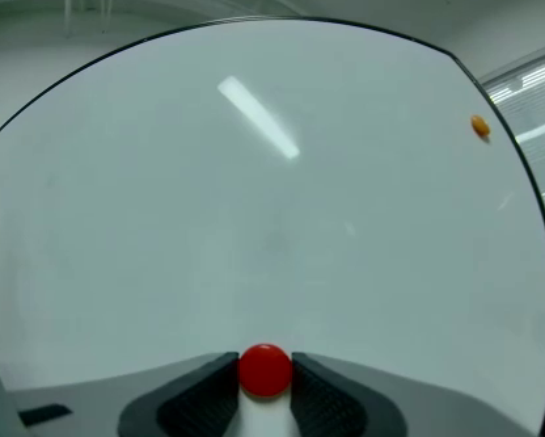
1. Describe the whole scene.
A camera looks past dark gripper fingers toward a broad, glossy white surface with a dark edge. Something round and brightly coloured sits between the fingers, and a small orange object is near the right edge of the surface. A bright strip of light is reflected in the surface, and a pale room can be seen beyond it.
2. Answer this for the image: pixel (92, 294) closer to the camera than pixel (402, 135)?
Yes
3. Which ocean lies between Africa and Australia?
The Indian Ocean.
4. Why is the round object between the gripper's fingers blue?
The round object between the gripper's fingers is red, not blue.
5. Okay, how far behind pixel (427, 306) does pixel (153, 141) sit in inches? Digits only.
2.0
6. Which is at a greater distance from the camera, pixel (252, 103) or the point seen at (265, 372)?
pixel (252, 103)
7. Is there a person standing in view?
No, nobody is visible.
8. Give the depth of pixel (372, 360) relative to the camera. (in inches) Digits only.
3.5
